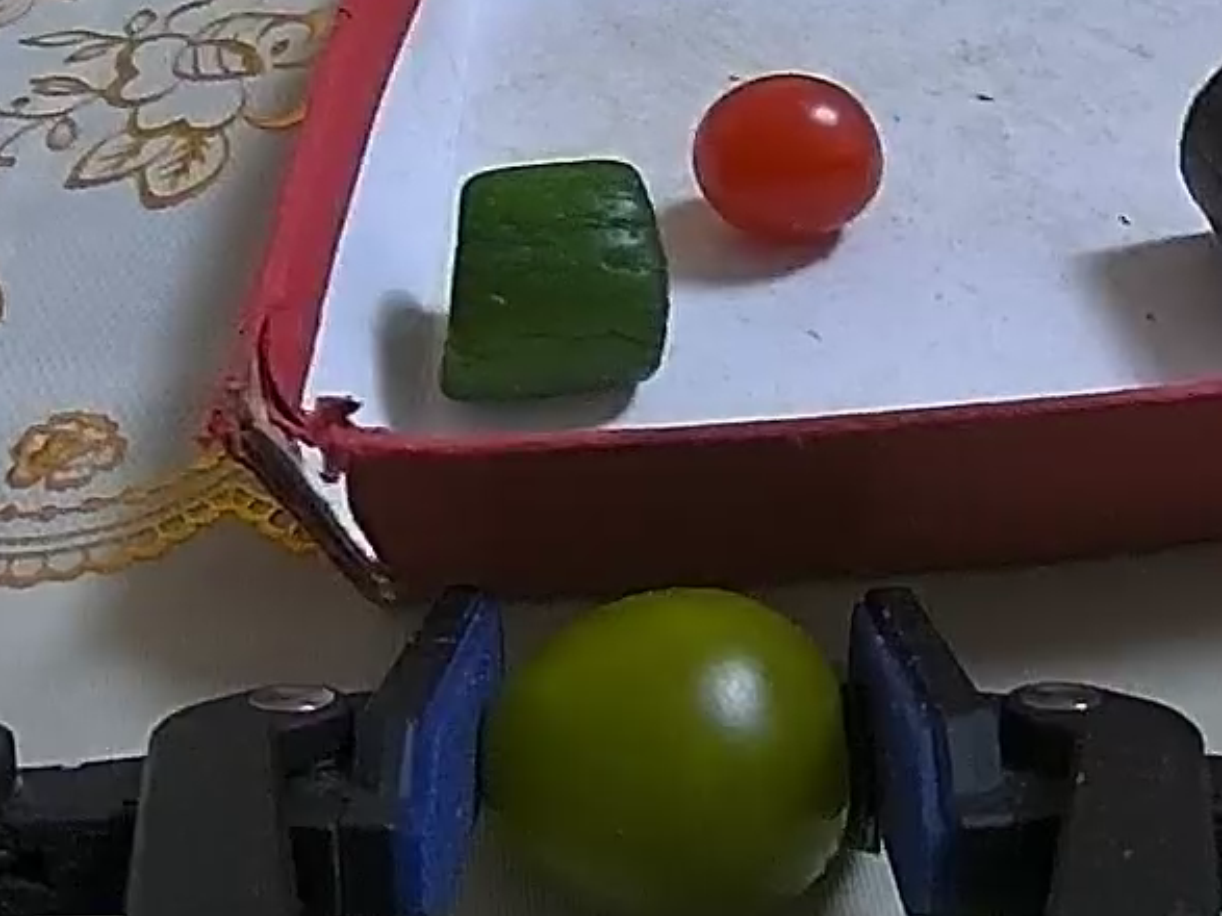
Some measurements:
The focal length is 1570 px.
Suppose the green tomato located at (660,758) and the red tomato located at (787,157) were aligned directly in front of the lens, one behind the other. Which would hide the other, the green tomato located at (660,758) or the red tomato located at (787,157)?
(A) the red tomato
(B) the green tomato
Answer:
B
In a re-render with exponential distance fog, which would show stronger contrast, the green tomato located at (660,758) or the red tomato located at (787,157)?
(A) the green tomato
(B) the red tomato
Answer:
A
